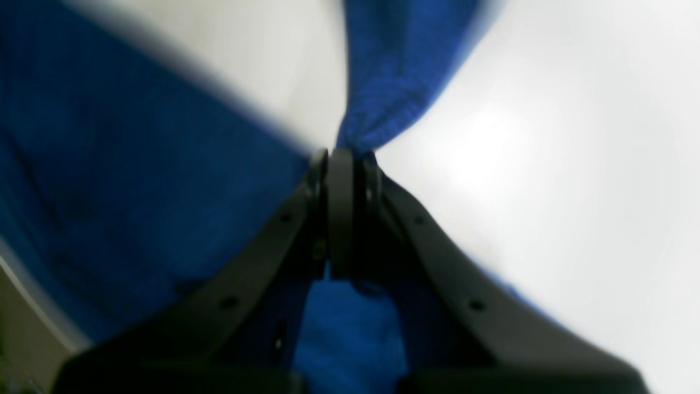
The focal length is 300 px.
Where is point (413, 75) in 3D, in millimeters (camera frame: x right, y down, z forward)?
(28, -54, 132)

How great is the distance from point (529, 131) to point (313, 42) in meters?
0.115

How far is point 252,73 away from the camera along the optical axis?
0.531 ft

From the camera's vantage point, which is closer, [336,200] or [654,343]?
[336,200]

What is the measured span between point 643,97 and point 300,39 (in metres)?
0.162

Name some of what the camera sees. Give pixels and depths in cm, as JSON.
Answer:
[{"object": "t-shirt", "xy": [394, 71], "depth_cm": 13.3}]

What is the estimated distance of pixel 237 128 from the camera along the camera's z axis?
16.5cm

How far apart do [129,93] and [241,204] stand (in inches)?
3.37

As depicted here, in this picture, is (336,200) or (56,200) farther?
(56,200)

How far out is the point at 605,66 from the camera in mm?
132

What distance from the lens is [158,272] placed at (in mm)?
163

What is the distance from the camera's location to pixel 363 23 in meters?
0.142

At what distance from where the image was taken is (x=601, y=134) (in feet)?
0.447

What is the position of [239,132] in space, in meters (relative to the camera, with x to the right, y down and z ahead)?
(-0.061, -0.035, 0.164)

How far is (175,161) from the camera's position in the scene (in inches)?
6.21

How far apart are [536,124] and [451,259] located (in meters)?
0.110

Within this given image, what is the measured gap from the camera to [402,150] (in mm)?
153
